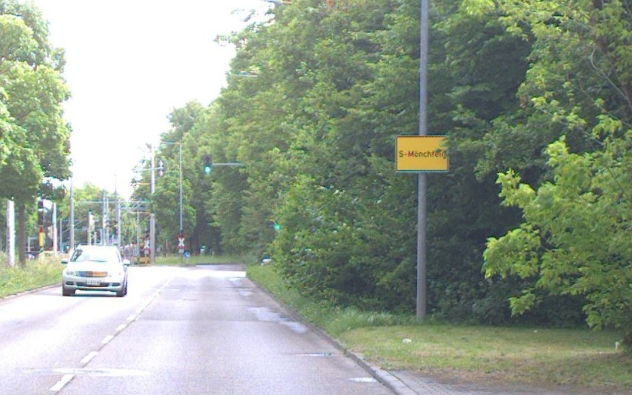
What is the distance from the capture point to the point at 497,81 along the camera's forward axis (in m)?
42.7

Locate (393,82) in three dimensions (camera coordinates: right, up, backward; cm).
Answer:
(145, 215, -4673)

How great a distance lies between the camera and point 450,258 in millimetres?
43729

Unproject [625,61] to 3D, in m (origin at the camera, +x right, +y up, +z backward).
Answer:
(4.24, 1.86, -34.25)

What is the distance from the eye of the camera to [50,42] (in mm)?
75412

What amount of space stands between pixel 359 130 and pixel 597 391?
22641 mm

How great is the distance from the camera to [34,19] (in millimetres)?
75069

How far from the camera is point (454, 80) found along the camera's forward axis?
4234cm

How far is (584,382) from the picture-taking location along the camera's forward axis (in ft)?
86.6

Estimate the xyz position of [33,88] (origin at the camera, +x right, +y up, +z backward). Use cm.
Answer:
(-863, 330, -7585)

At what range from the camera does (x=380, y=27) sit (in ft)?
162

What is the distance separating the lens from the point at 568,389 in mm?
25659

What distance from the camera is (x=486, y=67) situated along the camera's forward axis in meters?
47.8

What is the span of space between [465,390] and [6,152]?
37461 millimetres

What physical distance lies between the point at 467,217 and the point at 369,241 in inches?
89.1
